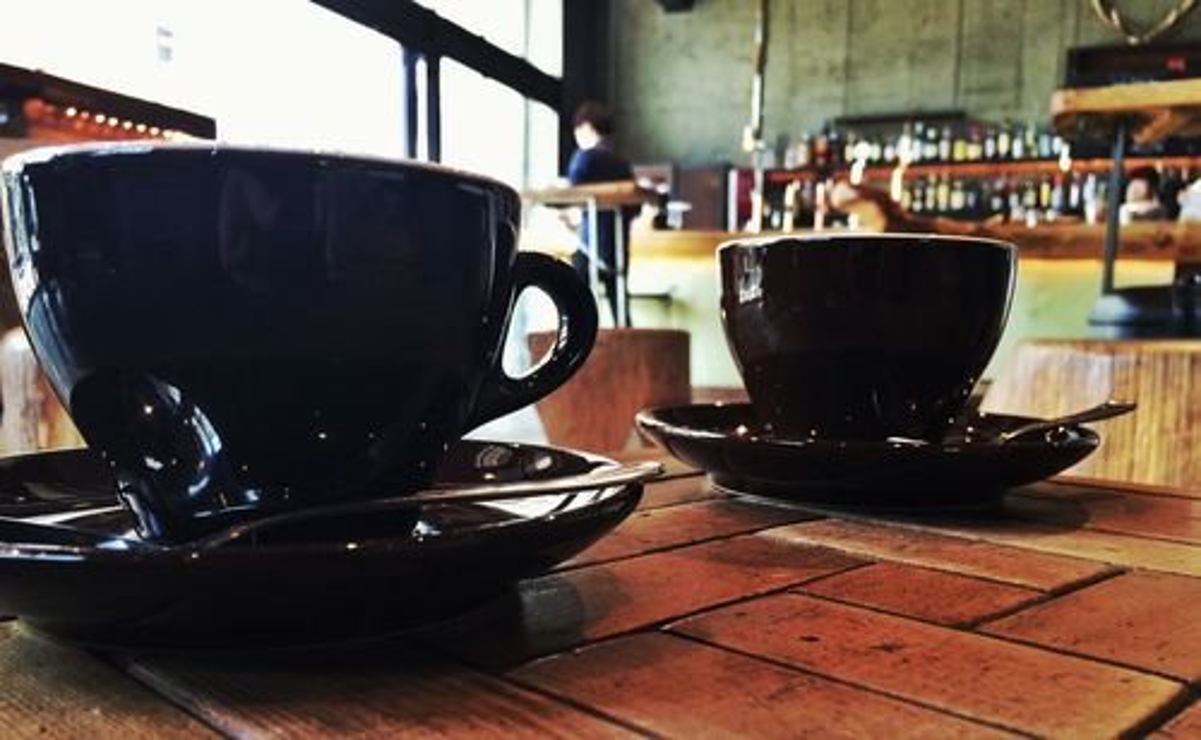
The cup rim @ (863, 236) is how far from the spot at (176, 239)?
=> roughly 22.6 centimeters
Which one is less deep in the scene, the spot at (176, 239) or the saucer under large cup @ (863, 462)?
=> the spot at (176, 239)
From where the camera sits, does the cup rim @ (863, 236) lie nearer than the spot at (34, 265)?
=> no
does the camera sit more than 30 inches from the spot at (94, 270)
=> no
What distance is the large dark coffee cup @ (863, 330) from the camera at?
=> roughly 53.9 centimeters
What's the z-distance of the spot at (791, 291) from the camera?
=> roughly 54.6 centimeters
